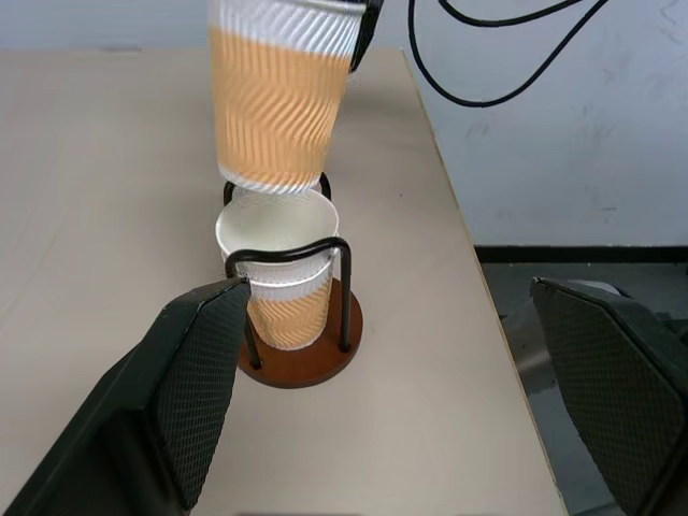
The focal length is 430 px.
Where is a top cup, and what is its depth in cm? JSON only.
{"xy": [281, 53], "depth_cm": 17.0}
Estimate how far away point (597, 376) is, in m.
0.077
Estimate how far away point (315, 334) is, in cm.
30.0
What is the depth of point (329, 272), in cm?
25.5
